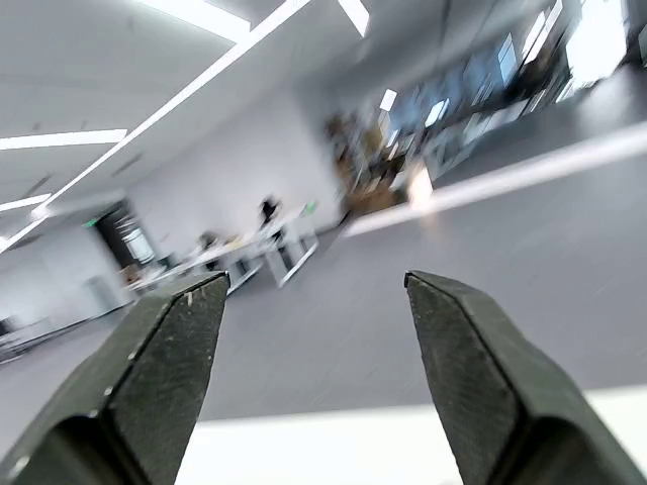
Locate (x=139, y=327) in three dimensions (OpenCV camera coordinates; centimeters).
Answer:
(-3.8, 1.4, 6.5)

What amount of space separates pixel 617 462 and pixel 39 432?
102 mm

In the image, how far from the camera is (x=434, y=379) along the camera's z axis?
8.6 cm

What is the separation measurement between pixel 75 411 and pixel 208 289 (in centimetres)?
3.8

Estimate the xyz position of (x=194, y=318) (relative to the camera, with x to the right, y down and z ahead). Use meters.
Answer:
(-0.032, 0.014, 0.078)

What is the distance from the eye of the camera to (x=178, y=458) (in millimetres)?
74

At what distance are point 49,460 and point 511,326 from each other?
0.09 meters

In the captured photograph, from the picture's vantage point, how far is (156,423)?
6.8cm

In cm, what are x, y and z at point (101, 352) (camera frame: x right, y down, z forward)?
(-4.5, 1.8, 6.3)

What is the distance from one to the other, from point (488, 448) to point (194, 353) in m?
0.07

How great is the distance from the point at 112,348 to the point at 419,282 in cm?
8.1

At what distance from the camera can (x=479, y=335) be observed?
2.54 inches

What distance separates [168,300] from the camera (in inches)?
2.74

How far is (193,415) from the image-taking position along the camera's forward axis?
81mm

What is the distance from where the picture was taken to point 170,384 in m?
0.07

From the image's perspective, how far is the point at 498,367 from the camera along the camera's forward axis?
63 mm

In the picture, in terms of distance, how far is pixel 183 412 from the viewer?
0.08 metres
